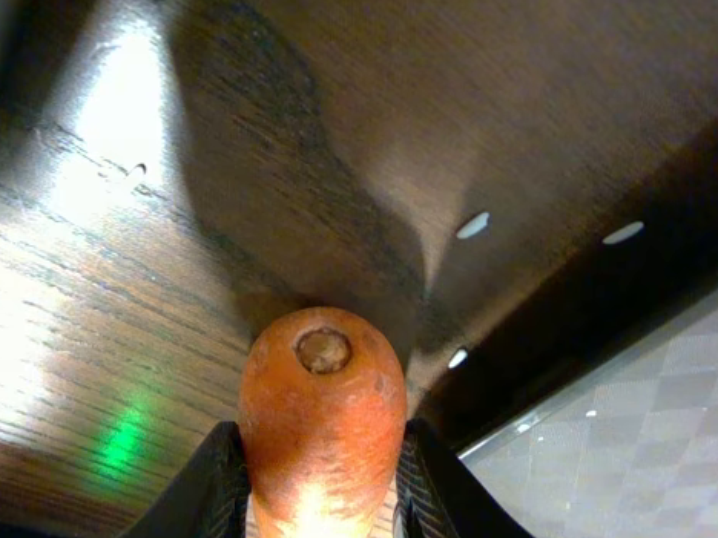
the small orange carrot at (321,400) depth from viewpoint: 75mm.
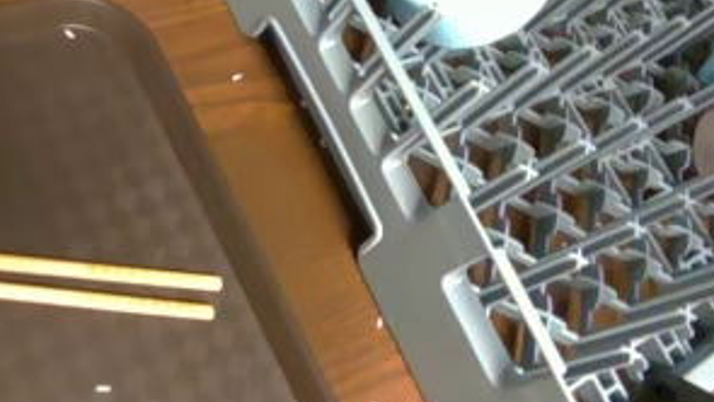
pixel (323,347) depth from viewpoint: 447mm.
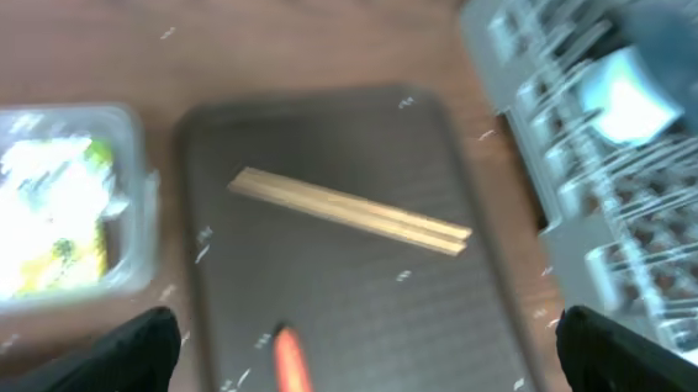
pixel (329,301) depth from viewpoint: 374mm.
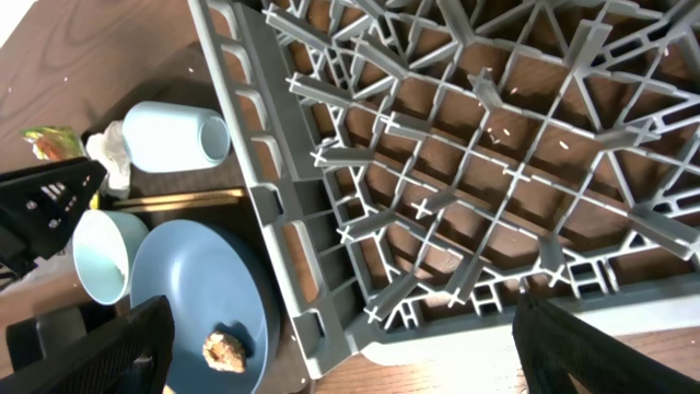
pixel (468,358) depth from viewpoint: 289mm.
